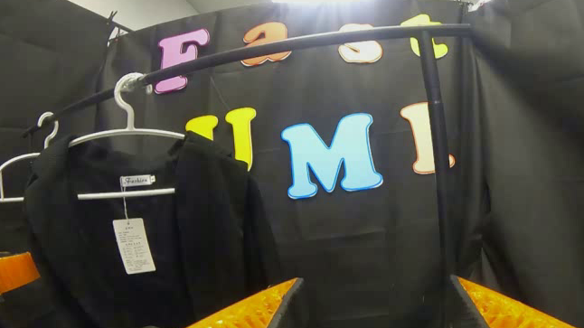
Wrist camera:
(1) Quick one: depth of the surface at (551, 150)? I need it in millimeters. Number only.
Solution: 590
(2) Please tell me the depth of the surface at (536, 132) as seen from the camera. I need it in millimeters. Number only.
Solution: 645
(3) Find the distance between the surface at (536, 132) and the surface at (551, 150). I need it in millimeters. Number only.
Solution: 88
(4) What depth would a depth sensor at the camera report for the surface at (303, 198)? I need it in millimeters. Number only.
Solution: 1022
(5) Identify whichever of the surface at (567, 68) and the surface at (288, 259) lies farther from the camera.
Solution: surface at (288, 259)
